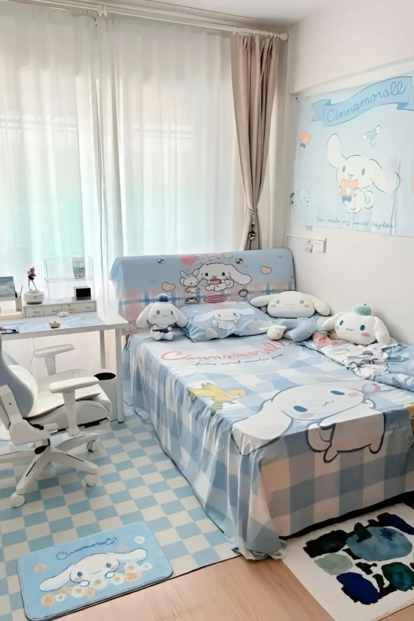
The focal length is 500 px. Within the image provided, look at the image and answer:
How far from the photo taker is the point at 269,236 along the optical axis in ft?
13.5

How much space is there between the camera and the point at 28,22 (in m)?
3.12

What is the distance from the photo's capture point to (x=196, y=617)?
1.71 meters

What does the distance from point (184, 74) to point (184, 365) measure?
217cm

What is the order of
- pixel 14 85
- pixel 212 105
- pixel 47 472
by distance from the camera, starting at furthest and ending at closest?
pixel 212 105 → pixel 14 85 → pixel 47 472

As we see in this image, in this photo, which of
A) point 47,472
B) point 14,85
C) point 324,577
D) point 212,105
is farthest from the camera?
point 212,105

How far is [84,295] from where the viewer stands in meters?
3.16

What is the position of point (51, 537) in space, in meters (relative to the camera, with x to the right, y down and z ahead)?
(-0.64, 0.94, 2.07)

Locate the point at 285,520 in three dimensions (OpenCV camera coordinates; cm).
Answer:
(32, 84, 201)

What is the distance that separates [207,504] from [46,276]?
1.90m

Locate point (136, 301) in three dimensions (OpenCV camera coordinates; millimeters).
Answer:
(-481, -64, 3428)

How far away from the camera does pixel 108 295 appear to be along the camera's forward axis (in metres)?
3.71

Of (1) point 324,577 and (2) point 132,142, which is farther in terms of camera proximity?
(2) point 132,142

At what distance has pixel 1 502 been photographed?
2305 mm

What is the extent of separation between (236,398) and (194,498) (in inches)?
20.0

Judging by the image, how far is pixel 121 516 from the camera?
2.20 m

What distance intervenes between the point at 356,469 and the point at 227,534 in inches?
24.3

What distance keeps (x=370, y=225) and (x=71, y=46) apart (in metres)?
2.24

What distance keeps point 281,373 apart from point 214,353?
1.52ft

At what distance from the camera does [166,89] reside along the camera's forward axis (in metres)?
3.56

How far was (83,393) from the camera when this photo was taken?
2.53 meters

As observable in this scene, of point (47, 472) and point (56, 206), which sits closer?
point (47, 472)

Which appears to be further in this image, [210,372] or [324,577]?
[210,372]
